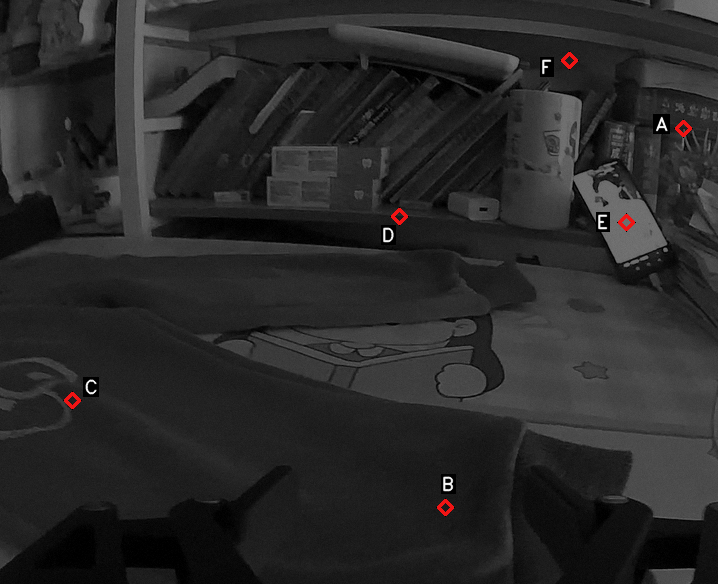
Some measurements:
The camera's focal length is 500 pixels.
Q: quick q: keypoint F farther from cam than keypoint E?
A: Yep
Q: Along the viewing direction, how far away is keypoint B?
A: Around 18.6cm
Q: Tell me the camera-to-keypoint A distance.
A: Around 53.8cm
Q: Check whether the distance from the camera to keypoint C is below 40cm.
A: Yep
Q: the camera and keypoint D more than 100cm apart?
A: Nope
